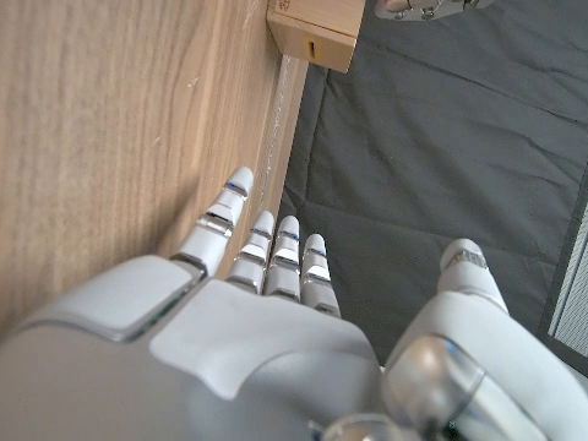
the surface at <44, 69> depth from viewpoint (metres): 0.085
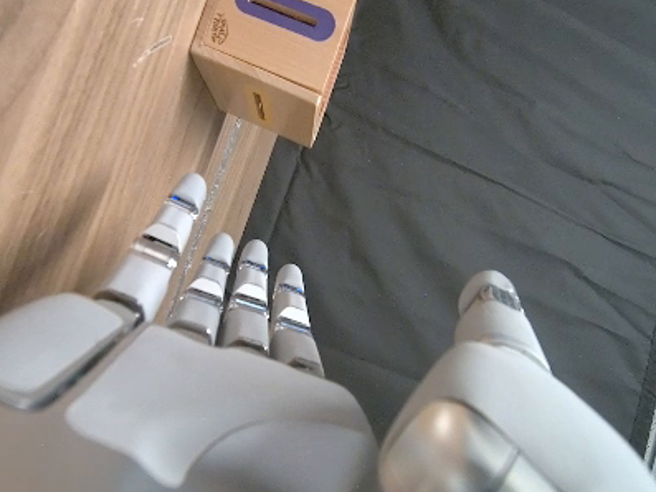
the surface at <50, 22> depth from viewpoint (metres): 0.122
